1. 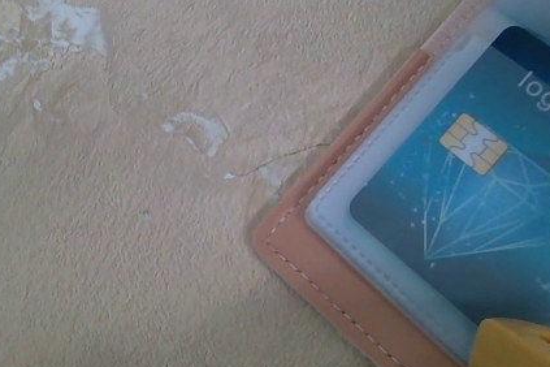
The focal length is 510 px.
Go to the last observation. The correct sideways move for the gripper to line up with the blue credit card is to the right.
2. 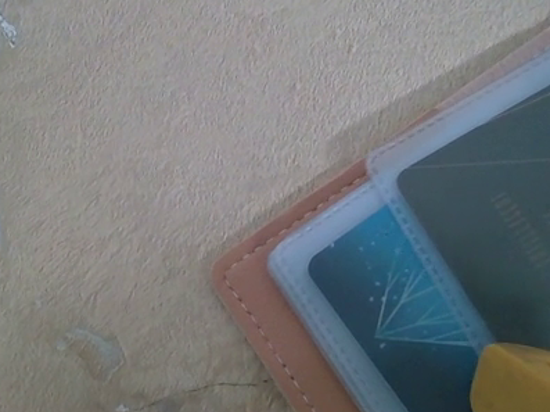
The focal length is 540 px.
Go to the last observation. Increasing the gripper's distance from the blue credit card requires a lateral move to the left.
